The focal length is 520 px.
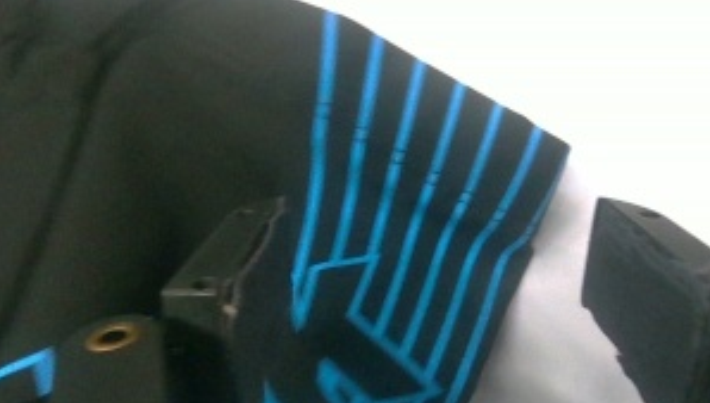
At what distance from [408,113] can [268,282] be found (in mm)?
60

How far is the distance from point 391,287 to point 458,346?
2.2cm

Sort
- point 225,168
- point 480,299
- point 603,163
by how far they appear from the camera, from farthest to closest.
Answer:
point 225,168, point 603,163, point 480,299

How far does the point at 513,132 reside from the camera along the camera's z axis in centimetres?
12.0

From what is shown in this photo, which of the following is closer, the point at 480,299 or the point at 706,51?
the point at 480,299

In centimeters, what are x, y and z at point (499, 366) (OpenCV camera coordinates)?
(3.3, 3.8, 11.7)

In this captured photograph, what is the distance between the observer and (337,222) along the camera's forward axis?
0.132 metres

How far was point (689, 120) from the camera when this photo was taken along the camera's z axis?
0.455ft

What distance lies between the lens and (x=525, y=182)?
0.121 m

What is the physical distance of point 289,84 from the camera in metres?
0.150

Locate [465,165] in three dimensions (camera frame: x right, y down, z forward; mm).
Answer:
(27, -9, 123)

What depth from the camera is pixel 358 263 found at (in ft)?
0.411

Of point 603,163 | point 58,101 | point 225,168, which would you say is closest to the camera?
point 603,163

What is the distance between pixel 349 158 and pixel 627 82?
0.088 m

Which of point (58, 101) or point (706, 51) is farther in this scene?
point (58, 101)

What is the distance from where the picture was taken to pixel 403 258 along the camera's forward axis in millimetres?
122

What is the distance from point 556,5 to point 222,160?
0.402 feet

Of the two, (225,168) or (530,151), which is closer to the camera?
(530,151)

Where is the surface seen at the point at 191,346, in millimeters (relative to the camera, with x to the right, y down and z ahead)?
(-22, 19, 70)

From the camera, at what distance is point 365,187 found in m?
0.133

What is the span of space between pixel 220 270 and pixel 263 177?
80 millimetres

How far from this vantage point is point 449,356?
0.104 metres

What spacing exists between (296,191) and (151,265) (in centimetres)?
4.7
